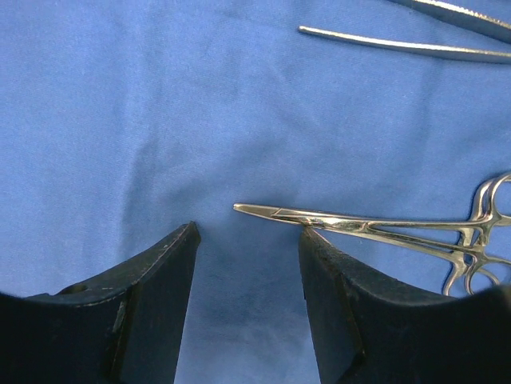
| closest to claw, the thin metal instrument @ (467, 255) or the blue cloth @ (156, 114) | the blue cloth |
